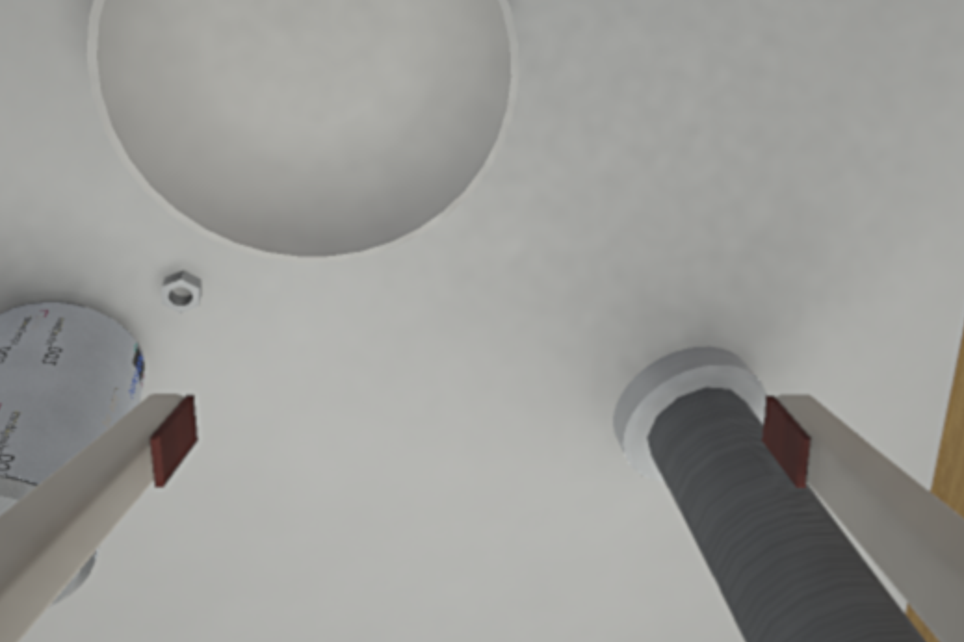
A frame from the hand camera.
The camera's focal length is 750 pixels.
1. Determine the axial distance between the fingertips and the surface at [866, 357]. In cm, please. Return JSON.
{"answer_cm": 31.3}
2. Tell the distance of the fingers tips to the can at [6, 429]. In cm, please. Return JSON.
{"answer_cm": 21.6}
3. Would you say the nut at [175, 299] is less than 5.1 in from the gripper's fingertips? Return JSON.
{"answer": false}
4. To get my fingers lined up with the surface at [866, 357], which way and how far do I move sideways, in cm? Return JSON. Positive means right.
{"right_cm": 23.9}
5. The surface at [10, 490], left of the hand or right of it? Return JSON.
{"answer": "left"}
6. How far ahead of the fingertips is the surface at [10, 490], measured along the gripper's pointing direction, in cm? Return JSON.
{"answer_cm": 10.0}
